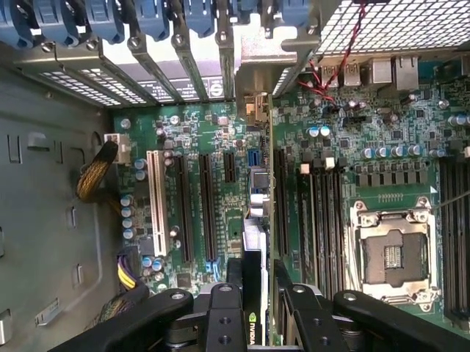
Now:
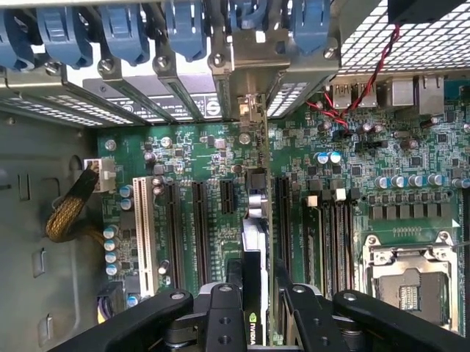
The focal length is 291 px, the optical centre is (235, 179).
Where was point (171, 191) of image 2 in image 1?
[180, 163]
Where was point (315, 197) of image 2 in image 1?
[307, 165]
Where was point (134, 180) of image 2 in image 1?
[148, 152]
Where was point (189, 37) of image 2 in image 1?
[201, 17]
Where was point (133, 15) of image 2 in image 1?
[158, 1]
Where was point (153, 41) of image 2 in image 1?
[171, 22]
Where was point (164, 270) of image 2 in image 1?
[174, 233]
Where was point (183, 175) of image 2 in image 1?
[191, 149]
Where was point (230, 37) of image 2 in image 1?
[232, 18]
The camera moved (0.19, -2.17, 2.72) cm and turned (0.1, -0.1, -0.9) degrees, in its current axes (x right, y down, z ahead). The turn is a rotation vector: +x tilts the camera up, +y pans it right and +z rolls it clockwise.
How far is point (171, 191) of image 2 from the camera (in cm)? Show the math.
In image 1: (180, 163)
Lens distortion: small
Corrected for the turn = (180, 163) rotated by (-0.1, 0.1, 0.9) degrees = (181, 163)
Shift in y = 163 - 191 = -28 px
Pixels from centre = 163 - 179 = -16 px
Depth = (focal length · move down - pixels from centre · move ahead) / shift = (291 · (-2.17) - (-16) · 2.72) / (-28) = (-631.47 - (-43.52)) / (-28) = -587.95 / (-28) = 21.0 cm
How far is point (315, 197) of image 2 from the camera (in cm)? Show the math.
In image 1: (307, 165)
Lens distortion: small
Corrected for the turn = (307, 165) rotated by (-0.1, 0.1, 0.9) degrees = (308, 167)
Shift in y = 167 - 197 = -30 px
Pixels from centre = 167 - 179 = -12 px
Depth = (focal length · move down - pixels from centre · move ahead) / shift = (291 · (-2.17) - (-12) · 2.72) / (-30) = (-631.47 - (-32.64)) / (-30) = -598.83 / (-30) = 20.0 cm
